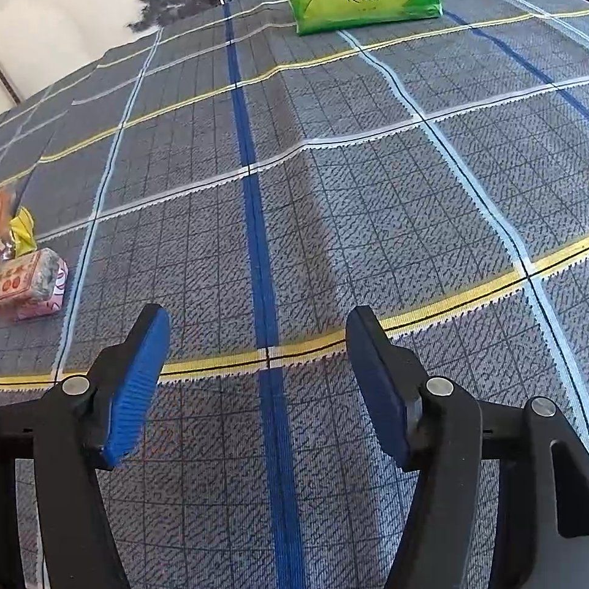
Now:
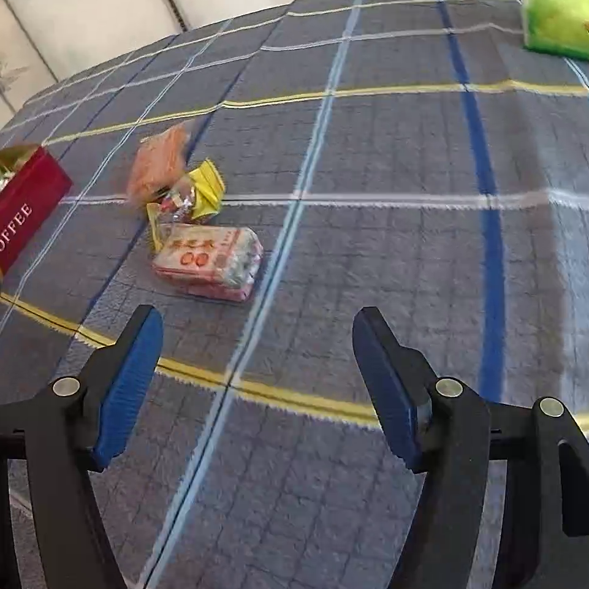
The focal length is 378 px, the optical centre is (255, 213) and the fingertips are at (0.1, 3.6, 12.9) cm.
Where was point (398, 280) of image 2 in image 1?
[172, 257]
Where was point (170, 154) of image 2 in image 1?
out of view
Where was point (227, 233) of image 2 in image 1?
[32, 256]
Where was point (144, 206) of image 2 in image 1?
out of view
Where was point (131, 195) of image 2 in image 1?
out of view
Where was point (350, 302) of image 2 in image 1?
[135, 286]
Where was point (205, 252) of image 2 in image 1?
[17, 276]
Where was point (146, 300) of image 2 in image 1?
out of view
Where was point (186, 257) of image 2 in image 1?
[5, 284]
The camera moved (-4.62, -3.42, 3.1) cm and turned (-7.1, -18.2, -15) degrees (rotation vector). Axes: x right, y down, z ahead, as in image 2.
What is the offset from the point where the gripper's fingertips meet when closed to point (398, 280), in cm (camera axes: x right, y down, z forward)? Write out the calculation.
In image 1: (172, 257)
Lens distortion: too large to triangulate
Estimated depth: about 15.5 cm
Right of the camera: about 6.3 cm
Down from the camera: about 2.9 cm
From the fingertips = (right, down, depth) - fingertips = (6.3, 2.9, 15.5) - (0.1, 3.6, 12.9) = (6.2, -0.7, 2.6) cm
Is that point where the fingertips would close? no
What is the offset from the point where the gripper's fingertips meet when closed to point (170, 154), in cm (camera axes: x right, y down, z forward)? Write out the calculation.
In image 1: out of view, so can't triangulate
Estimated depth: about 26.1 cm
Right of the camera: about -6.0 cm
Down from the camera: about -4.2 cm
From the fingertips = (right, down, depth) - fingertips = (-6.0, -4.2, 26.1) - (0.1, 3.6, 12.9) = (-6.1, -7.8, 13.2) cm
Is that point where the fingertips would close? no
